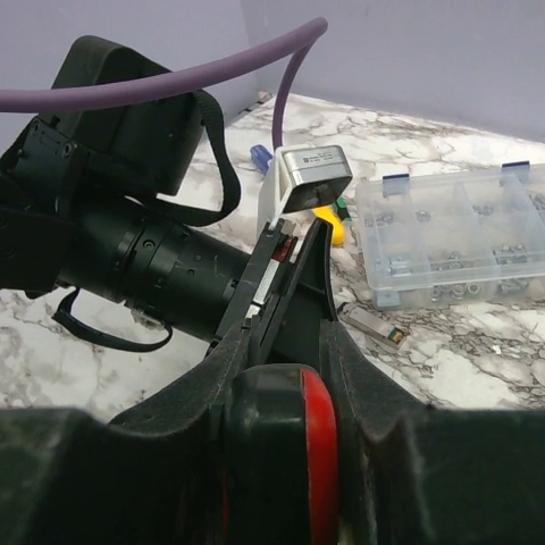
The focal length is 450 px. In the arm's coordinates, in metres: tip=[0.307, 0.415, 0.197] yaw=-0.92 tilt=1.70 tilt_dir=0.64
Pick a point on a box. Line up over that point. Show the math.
Box: pixel (512, 232)
Spot straight below the gripper: (337, 522)
Offset right in the picture ≈ 0.163 m
Offset up in the picture ≈ 0.207 m
Picture right, in the arm's axes = (cos(yaw), sin(yaw)) = (cos(-0.92), sin(-0.92)) = (0.606, -0.796)
Picture up, in the arm's axes = (-sin(yaw), cos(yaw)) = (0.796, 0.606)
Move = offset right · picture right + offset up · picture up = 0.163 · (0.606, -0.796) + 0.207 · (0.796, 0.606) = (0.264, -0.004) m
Goal = tip + move = (0.307, 0.415) + (0.264, -0.004) = (0.571, 0.411) m
Distance to move = √(0.264² + (-0.004)²) = 0.264 m
Lined up to begin with (within 0.02 m)? 0.264 ≥ 0.02, so no
